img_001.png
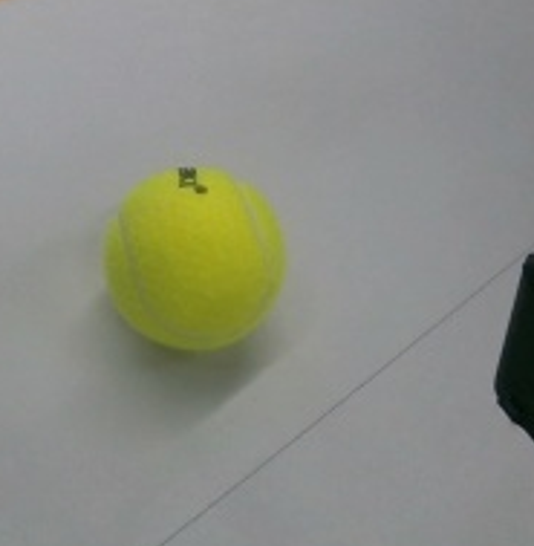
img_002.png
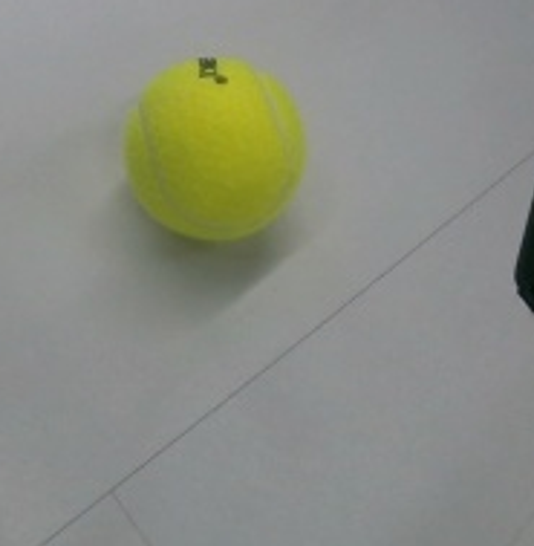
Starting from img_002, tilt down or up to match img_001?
up
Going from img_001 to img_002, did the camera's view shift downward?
yes
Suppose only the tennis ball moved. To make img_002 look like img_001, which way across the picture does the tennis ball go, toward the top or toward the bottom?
toward the bottom
